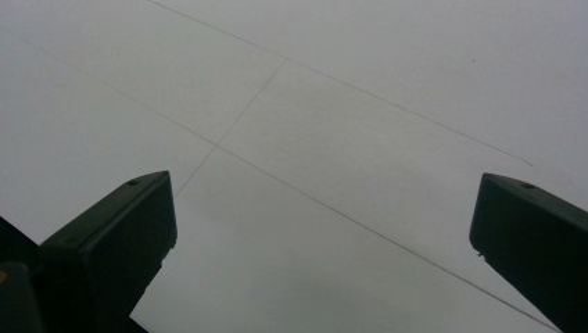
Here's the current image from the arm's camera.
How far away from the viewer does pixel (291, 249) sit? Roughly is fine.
About 18 centimeters.
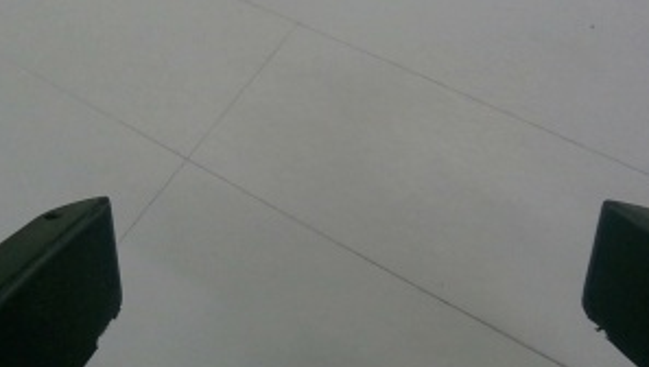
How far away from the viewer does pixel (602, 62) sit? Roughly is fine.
About 23 centimeters.
